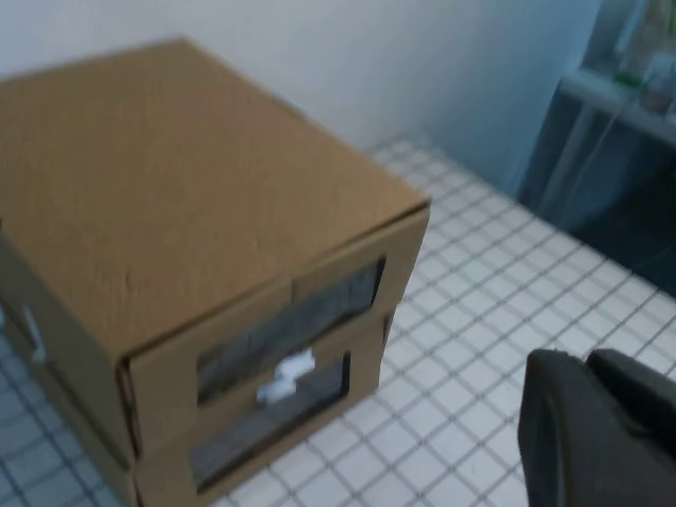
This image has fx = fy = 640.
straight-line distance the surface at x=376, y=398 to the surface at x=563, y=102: 101.6 centimeters
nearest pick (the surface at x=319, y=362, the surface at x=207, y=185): the surface at x=207, y=185
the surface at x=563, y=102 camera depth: 143.0 centimeters
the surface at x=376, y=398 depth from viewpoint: 67.8 centimeters
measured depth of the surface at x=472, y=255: 85.6 centimeters
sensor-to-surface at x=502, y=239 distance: 88.6 centimeters
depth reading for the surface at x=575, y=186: 157.7 centimeters
